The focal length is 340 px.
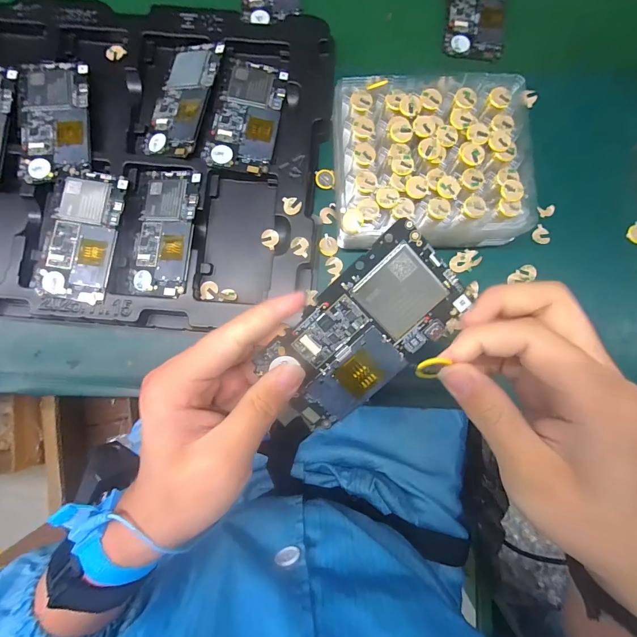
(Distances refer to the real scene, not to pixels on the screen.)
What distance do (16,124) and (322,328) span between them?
1.257 feet

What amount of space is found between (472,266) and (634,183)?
7.25 inches

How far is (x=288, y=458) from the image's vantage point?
1.432ft

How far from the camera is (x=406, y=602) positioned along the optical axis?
234mm

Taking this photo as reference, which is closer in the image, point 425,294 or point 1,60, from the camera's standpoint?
point 425,294

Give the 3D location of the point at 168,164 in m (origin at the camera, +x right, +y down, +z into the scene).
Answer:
(-0.150, -0.154, 0.342)

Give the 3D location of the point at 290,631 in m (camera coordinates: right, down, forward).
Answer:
(-0.017, 0.185, 0.202)

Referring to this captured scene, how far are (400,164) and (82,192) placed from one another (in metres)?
0.303

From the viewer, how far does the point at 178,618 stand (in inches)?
8.35

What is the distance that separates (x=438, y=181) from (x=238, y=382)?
0.239 meters

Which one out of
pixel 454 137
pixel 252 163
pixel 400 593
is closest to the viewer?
pixel 400 593

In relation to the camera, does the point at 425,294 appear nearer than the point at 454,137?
Yes

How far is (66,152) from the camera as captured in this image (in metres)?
0.334

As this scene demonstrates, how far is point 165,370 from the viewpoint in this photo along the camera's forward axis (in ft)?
0.600

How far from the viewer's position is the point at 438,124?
303 mm

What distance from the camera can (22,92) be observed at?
34.0cm

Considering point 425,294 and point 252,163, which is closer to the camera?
point 425,294

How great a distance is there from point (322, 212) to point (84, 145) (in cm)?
24.4

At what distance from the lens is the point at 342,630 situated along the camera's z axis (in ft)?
0.682

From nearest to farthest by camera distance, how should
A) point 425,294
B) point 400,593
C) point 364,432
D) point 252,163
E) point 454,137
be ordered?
point 425,294 < point 400,593 < point 454,137 < point 252,163 < point 364,432

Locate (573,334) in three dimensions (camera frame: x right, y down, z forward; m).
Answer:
(0.131, 0.008, 0.176)

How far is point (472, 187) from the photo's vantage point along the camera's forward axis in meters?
0.304

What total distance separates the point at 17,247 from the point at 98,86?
182 mm
